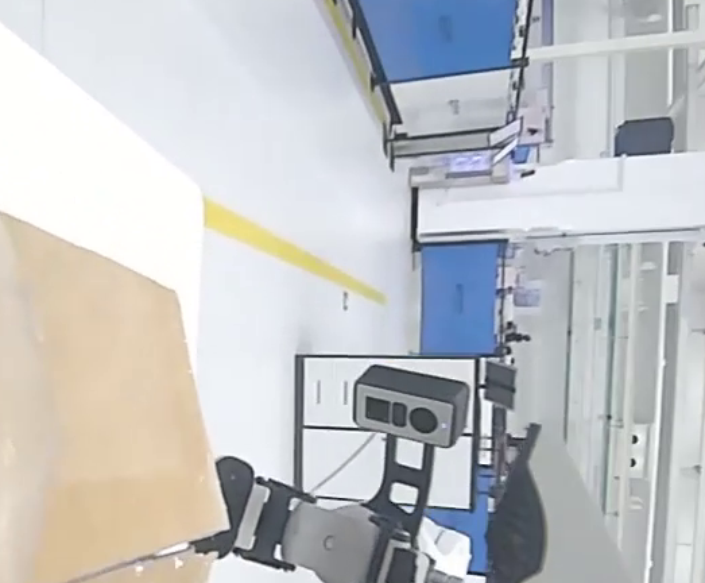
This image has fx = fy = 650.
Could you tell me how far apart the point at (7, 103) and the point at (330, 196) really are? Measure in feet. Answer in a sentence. My estimate is 11.9 ft.
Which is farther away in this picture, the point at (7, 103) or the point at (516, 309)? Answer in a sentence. The point at (516, 309) is the more distant one.
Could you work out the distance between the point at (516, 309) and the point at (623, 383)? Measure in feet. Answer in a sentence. My estimate is 3.8 ft.
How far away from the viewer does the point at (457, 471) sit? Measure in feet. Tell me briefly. Close to 10.0 ft.
